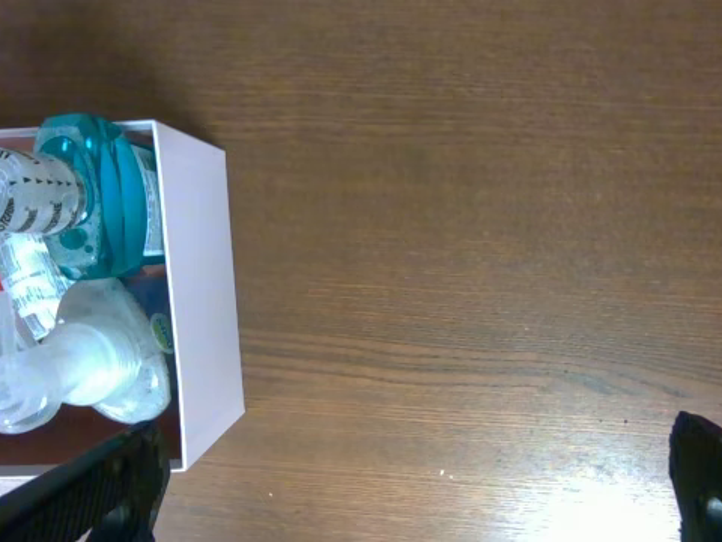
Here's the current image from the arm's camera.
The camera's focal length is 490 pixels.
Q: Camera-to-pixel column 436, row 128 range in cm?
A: Roughly 33.5 centimeters.
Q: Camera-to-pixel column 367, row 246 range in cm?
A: Roughly 34.7 centimeters.
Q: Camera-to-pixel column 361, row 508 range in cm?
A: Roughly 36.3 centimeters.
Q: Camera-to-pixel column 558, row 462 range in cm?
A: Roughly 34.2 centimeters.
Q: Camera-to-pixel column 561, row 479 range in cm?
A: Roughly 34.3 centimeters.
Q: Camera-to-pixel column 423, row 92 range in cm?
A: Roughly 33.5 centimeters.
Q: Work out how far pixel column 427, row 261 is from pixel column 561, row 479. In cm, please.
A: Roughly 18.6 centimeters.
